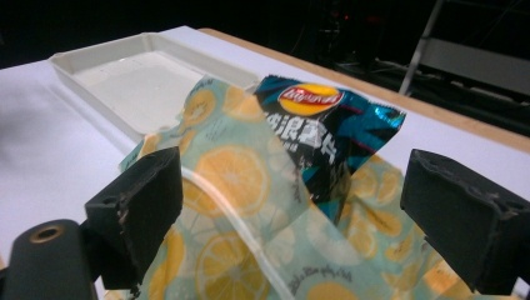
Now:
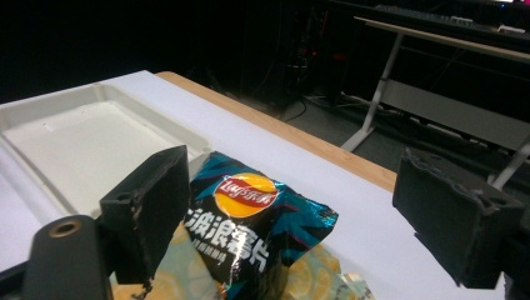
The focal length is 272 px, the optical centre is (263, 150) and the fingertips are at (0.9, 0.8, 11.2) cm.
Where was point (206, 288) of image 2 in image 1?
[286, 163]
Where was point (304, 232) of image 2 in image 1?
[369, 136]
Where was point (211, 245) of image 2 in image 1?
[282, 139]
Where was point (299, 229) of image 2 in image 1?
[363, 133]
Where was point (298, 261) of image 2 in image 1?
[359, 170]
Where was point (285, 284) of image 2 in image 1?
[349, 187]
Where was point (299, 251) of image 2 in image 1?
[362, 157]
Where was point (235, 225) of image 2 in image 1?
[304, 120]
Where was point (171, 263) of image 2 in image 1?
[252, 140]
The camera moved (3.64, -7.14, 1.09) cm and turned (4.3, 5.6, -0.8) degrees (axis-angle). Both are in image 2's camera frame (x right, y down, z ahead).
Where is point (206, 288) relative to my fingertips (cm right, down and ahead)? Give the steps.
Match in image 1: (286, 163)
Lens distortion: small
With the camera's turn undone = (286, 163) rotated by (-4.3, -5.6, 0.8) degrees = (259, 184)
Shift in y = 184 − 288 = -104 px
Pixels from centre = 184 − 150 = 34 px
Depth = (focal length × move down − pixels from centre × move ahead) ÷ shift = (272 × (-7.14) − 34 × 1.09) ÷ (-104) = (-1942.08 − 37.06) ÷ (-104) = -1979.14 ÷ (-104) = 19.0 cm
Right of the camera = (x − centre x) × depth ÷ focal length = (206 − 263) × 19.0 ÷ 272 = -4.0 cm
Down from the camera = (y − centre y) × depth ÷ focal length = (288 − 150) × 19.0 ÷ 272 = 9.6 cm
From the fingertips = (right, down, depth) − fingertips = (-4.0, 9.6, 19.0) − (0.9, 0.8, 11.2) = (-4.9, 8.8, 7.8) cm
Would closing now pinch that exact spot? no
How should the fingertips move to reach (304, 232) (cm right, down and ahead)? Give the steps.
Match in image 1: (369, 136)
Lens distortion: small
With the camera's turn undone = (369, 136) rotated by (-4.3, -5.6, 0.8) degrees = (339, 158)
Shift in y = 158 − 232 = -74 px
Pixels from centre = 158 − 150 = 8 px
Depth = (focal length × move down − pixels from centre × move ahead) ÷ shift = (272 × (-7.14) − 8 × 1.09) ÷ (-74) = (-1942.08 − 8.72) ÷ (-74) = -1950.8 ÷ (-74) = 26.4 cm
Right of the camera = (x − centre x) × depth ÷ focal length = (304 − 263) × 26.4 ÷ 272 = 4.0 cm
Down from the camera = (y − centre y) × depth ÷ focal length = (232 − 150) × 26.4 ÷ 272 = 8.0 cm
From the fingertips = (right, down, depth) − fingertips = (4.0, 8.0, 26.4) − (0.9, 0.8, 11.2) = (3.1, 7.2, 15.2) cm
Would closing now pinch that exact spot? no
